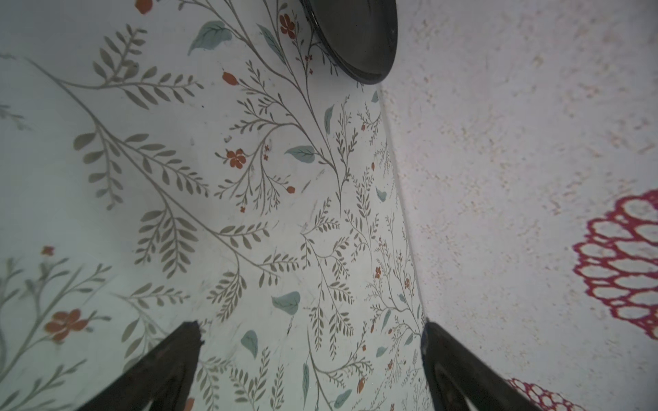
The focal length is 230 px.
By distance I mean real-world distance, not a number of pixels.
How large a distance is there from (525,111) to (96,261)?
1.170 feet

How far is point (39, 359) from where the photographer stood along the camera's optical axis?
100mm

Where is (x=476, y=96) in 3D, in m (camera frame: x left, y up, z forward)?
(-0.180, 0.108, 0.246)

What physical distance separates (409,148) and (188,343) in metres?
0.325

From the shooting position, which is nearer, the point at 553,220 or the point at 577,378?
the point at 553,220

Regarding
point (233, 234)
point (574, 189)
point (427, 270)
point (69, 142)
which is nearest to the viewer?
point (69, 142)

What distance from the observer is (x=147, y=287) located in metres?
0.126

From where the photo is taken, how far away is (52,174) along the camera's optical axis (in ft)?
0.325

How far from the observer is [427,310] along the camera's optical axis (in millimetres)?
453

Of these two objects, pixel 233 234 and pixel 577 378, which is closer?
pixel 233 234

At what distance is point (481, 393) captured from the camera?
2.44 inches

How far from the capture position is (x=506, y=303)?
1.130ft

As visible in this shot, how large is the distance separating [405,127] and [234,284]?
281mm

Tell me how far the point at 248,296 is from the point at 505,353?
47.7 cm

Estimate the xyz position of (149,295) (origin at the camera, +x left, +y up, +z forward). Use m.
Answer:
(0.088, -0.047, 0.126)

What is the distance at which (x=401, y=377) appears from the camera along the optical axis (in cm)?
35.8

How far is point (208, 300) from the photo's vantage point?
14.8 cm
